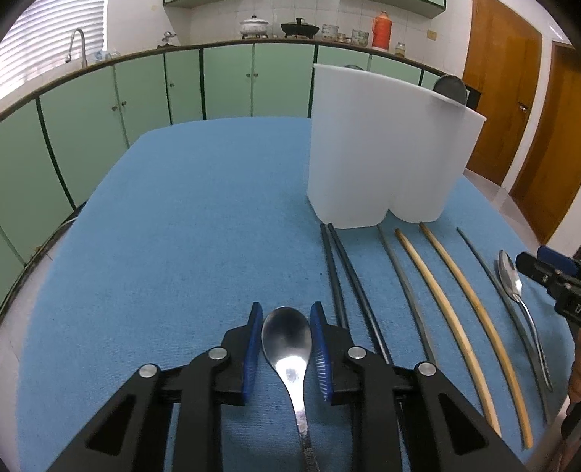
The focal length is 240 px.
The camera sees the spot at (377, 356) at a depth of 7.0 cm.
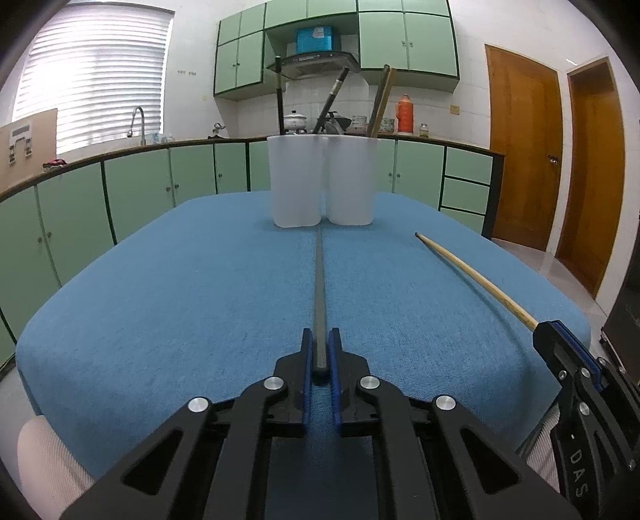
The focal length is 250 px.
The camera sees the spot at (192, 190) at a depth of 149.5 cm.
